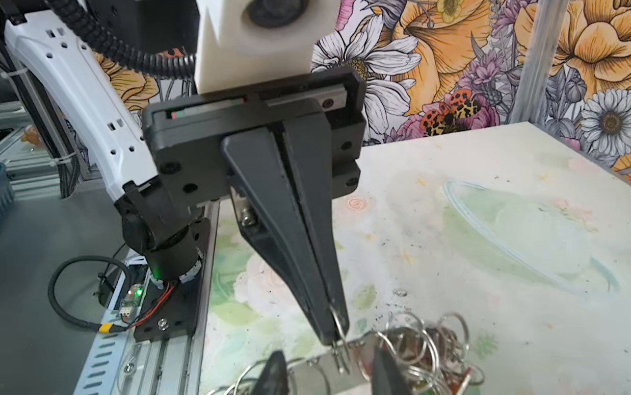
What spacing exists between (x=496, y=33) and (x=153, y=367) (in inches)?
32.53

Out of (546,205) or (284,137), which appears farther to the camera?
(546,205)

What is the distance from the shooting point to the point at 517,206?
55.4 centimetres

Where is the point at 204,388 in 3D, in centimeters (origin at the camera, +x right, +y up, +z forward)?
(-11.5, -18.5, 37.8)

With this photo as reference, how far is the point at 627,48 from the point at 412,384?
0.75m

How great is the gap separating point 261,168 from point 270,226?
21 millimetres

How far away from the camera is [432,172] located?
64.8 centimetres

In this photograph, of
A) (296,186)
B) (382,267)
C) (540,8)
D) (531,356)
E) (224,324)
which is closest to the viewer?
(296,186)

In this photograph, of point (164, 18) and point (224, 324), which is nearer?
point (164, 18)

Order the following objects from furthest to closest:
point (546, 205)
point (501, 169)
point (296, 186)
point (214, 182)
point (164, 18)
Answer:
1. point (501, 169)
2. point (546, 205)
3. point (164, 18)
4. point (214, 182)
5. point (296, 186)

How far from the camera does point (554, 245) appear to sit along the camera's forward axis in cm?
48.4

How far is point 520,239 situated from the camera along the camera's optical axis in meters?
0.50

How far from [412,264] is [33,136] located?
92.5cm

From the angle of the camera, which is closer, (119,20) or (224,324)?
(119,20)

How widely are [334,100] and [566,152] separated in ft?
2.31

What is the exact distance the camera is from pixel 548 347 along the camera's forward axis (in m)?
0.38

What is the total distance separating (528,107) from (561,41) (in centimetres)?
15.5

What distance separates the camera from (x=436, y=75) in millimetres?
740

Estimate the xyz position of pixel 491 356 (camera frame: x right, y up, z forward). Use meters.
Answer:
(0.190, -0.159, 0.374)

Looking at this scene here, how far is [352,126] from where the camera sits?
0.571 feet

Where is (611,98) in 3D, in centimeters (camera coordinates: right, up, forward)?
(56.2, 17.6, 61.7)

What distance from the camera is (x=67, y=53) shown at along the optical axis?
36.9 cm

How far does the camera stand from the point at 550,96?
75.6 centimetres
